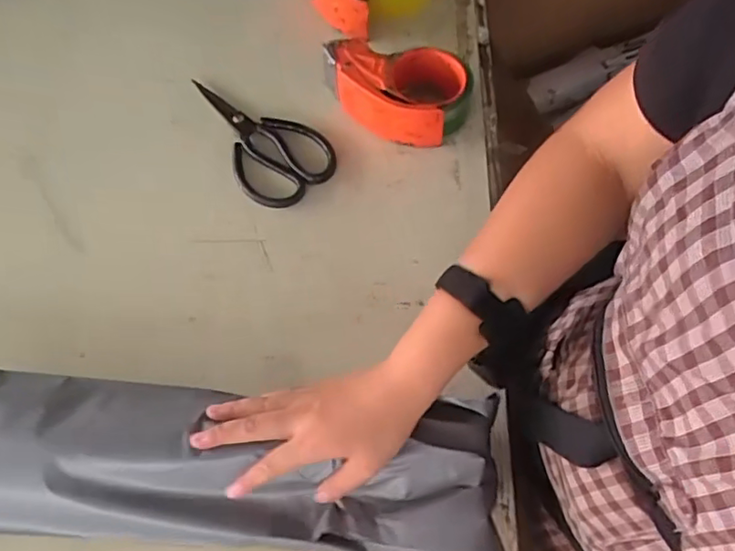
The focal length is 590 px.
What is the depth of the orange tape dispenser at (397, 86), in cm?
63.7
